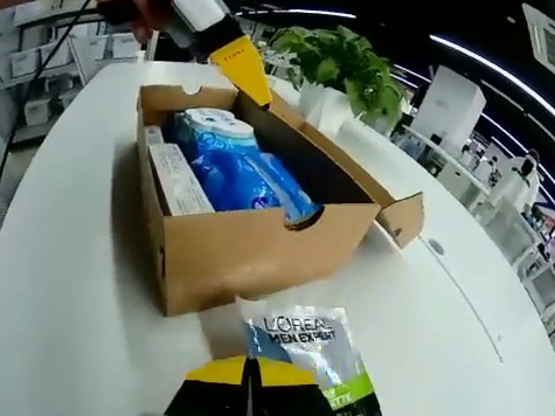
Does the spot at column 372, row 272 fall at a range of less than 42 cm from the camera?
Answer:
yes
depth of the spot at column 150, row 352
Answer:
It's about 11.9 cm away.
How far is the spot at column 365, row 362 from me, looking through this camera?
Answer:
It's 16.2 cm away.
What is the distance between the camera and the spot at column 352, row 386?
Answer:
13.6 cm or so.
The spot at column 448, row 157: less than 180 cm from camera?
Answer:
no
